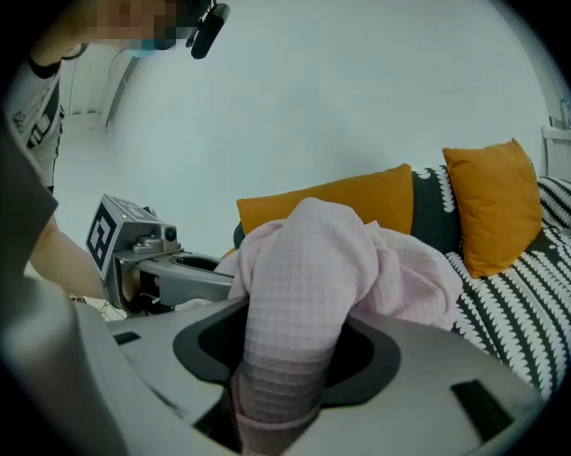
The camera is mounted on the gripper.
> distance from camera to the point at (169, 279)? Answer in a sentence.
From the viewpoint of this photo, the point at (169, 279) is 10.4 cm away.
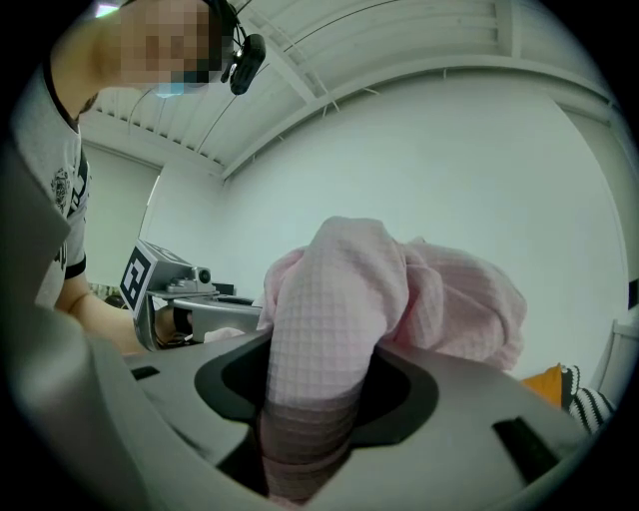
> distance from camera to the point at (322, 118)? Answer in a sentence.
From the viewpoint of this photo, the point at (322, 118) is 125.0 cm away.
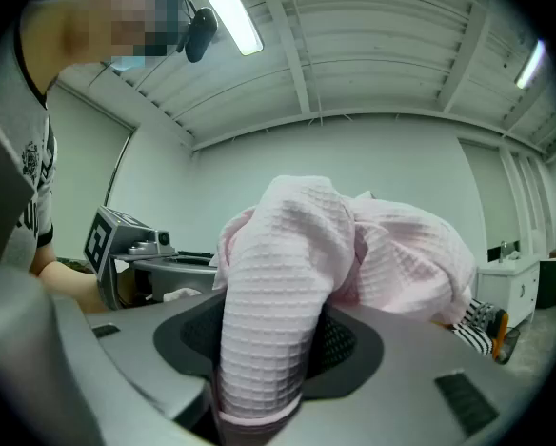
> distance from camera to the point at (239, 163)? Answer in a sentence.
From the viewpoint of this photo, the point at (239, 163) is 196.5 cm away.
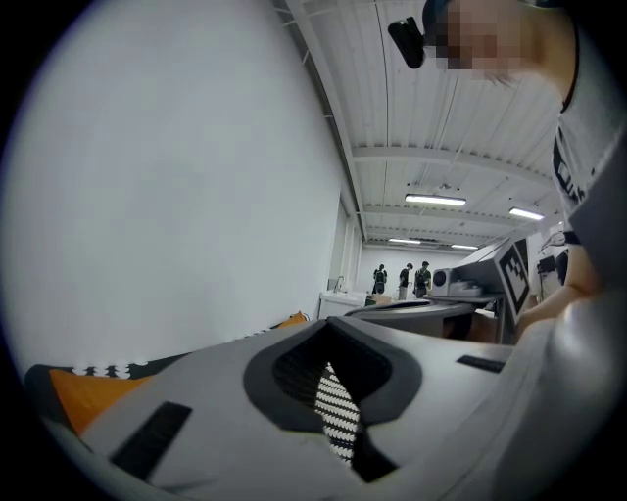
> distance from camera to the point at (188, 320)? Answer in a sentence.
From the viewpoint of this photo, the point at (188, 320) is 43.1 cm away.
